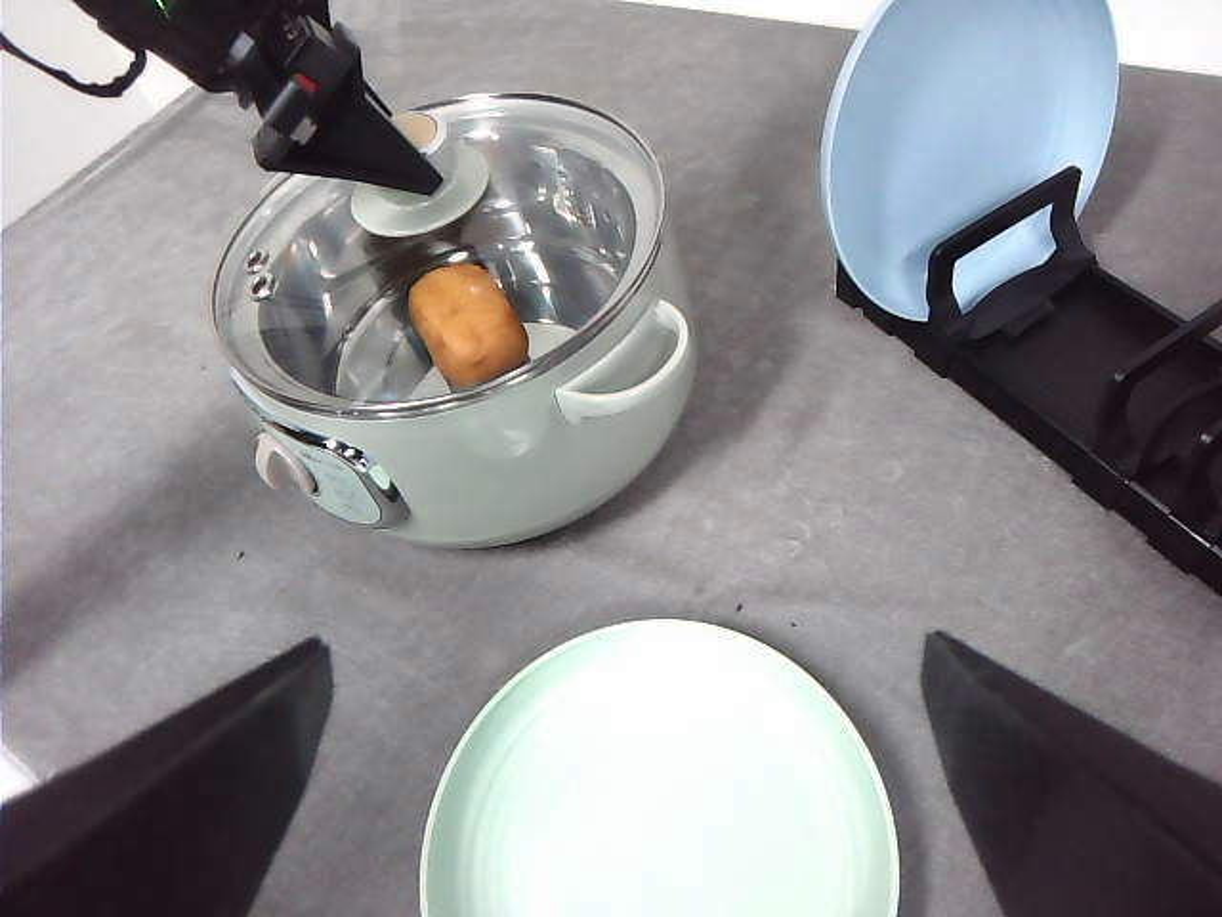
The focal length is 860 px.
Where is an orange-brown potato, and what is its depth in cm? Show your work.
Position in the image: (468, 325)
Opposite edges: (427, 345), (507, 301)
Size in pixels = √((507 - 427)² + (345 - 301)²) = 91 px
Physical size ≈ 5.1 cm
Distance = focal length · physical size / size in pixels = 860 · 5.1 / 91 = 48.2 cm
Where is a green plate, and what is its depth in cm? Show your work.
Position in the image: (659, 768)
Opposite edges: (447, 768), (875, 768)
Size in pixels = 875 - 447 = 428 px
Physical size ≈ 19.0 cm
Distance = focal length · physical size / size in pixels = 860 · 19.0 / 428 = 38.2 cm
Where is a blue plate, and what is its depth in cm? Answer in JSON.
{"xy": [965, 100], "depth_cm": 48.2}
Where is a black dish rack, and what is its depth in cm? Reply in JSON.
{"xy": [1075, 358], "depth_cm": 49.1}
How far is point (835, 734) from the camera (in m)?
0.38
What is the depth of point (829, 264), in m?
0.58
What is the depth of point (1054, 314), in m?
0.51
